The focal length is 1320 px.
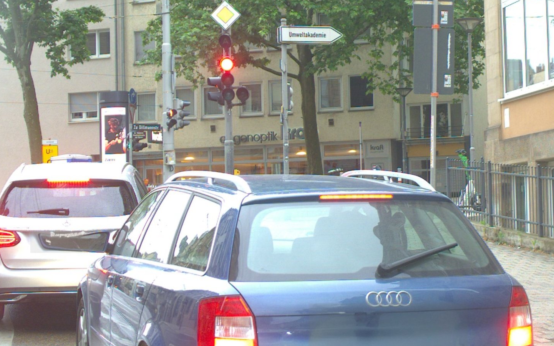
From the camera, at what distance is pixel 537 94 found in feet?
65.3

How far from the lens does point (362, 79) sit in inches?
2276

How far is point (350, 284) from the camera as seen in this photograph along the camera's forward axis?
5.44 meters

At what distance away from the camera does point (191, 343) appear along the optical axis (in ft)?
18.6

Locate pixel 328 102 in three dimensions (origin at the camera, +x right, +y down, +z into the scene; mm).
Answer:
(2293, -3092, 58189)

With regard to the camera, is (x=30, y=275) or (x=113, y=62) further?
(x=113, y=62)

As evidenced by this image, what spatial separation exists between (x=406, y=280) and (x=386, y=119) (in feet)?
170

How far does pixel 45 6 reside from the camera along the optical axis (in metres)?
55.7

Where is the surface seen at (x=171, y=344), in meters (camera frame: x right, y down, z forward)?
(-0.47, 0.76, 5.89)

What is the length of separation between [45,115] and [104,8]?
17.5 feet

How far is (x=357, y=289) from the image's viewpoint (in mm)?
5471

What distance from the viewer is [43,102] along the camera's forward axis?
5313 cm

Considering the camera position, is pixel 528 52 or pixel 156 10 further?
pixel 156 10

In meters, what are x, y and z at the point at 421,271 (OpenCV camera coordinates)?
(0.61, 0.41, 5.51)

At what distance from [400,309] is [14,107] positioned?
203ft

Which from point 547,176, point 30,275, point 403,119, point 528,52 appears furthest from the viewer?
point 403,119

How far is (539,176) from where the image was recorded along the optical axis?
66.1 ft

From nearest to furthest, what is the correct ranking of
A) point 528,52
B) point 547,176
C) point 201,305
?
1. point 201,305
2. point 547,176
3. point 528,52

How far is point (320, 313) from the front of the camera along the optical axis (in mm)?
5366

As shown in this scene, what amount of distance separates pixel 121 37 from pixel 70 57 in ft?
57.5

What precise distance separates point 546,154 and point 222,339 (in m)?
14.8

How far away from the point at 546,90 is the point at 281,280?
1499 cm
